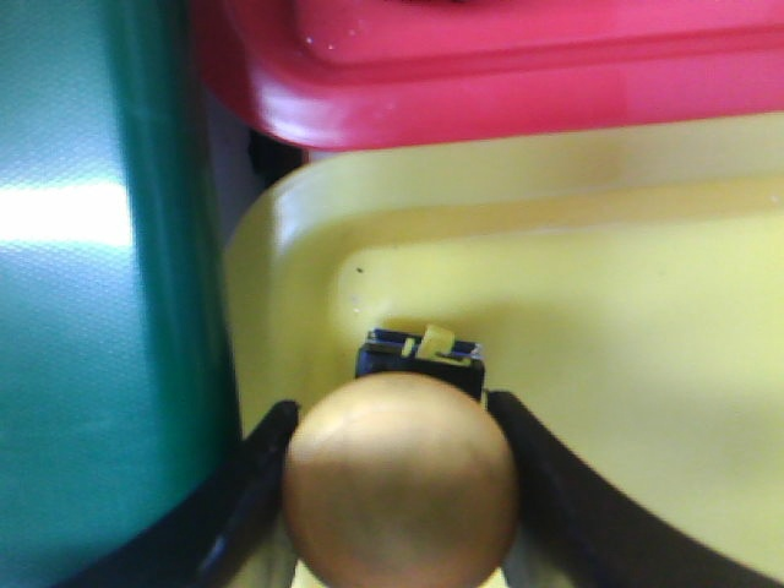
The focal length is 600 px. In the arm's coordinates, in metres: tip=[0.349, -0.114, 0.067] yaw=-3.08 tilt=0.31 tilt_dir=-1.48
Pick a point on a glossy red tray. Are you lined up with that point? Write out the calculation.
Glossy red tray: at (325, 74)
Where the gripper would land: (399, 444)
Gap right in the image ≈ -0.015 m
Gap up in the image ≈ 0.082 m
Image right, in the arm's axes = (cos(yaw), sin(yaw)) = (cos(-3.08), sin(-3.08)) = (-0.998, -0.062)
Image up, in the arm's axes = (-sin(yaw), cos(yaw)) = (0.062, -0.998)
Move = gap right * image right + gap up * image up = -0.015 * (-0.998, -0.062) + 0.082 * (0.062, -0.998) = (0.020, -0.081) m
New position = tip + move = (0.349, -0.114) + (0.020, -0.081) = (0.369, -0.195) m
Length of the move = sqrt(0.020^2 + (-0.081)^2) = 0.083 m
Lined up (within 0.02 m)? 0.083 >= 0.02, so no
